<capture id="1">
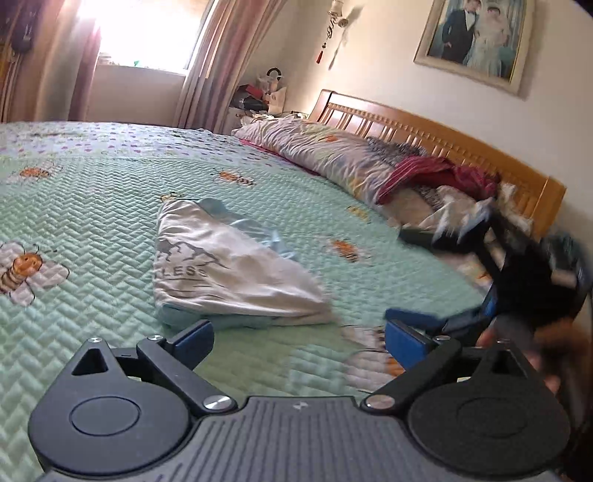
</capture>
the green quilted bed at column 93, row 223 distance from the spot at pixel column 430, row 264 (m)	0.773
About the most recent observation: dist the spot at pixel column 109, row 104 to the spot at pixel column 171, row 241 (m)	2.139
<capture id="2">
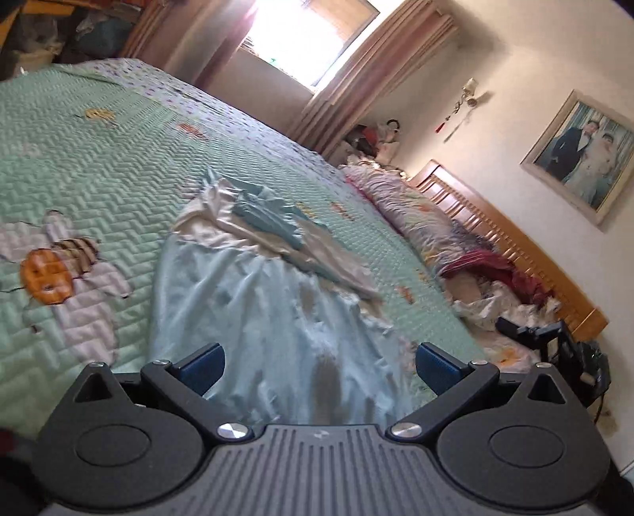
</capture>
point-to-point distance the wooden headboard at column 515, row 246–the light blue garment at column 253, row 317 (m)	1.661
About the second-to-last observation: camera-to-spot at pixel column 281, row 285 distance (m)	0.337
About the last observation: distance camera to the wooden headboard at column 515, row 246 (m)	1.457
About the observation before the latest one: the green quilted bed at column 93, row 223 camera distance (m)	0.339
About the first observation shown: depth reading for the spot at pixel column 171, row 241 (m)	0.319
